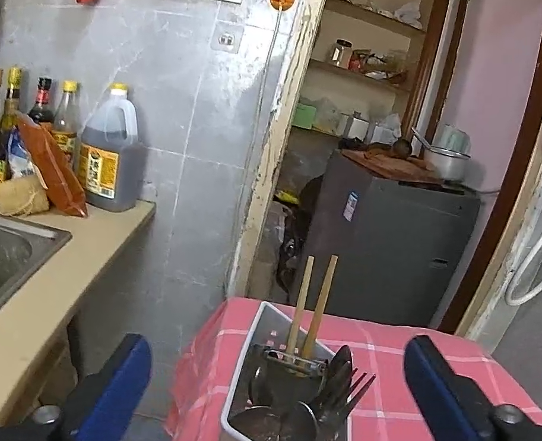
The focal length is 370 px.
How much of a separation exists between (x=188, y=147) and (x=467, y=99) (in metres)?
1.401

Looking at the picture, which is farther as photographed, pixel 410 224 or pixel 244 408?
pixel 410 224

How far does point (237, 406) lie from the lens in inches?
7.12

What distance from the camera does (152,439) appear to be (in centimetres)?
95.9

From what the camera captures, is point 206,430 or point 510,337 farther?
point 510,337

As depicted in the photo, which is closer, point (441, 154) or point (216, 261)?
point (216, 261)

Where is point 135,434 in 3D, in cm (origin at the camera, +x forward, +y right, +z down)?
(95.5, -43.3, 66.6)

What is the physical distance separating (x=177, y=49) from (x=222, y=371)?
2.024 ft

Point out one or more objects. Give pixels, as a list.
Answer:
- fork (358,388)

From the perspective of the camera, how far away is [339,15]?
187.0 centimetres

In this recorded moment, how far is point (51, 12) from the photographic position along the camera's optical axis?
0.630 meters

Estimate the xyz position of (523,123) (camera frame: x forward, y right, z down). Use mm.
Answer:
(865, 739, -296)

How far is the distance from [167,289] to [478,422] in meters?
0.870

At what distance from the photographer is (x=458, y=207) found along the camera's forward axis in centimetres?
122.6

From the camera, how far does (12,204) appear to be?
548 millimetres

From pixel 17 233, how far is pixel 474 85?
178.7 centimetres

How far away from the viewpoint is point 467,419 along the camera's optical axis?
0.068 m

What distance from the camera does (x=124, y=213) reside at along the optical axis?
27.79 inches
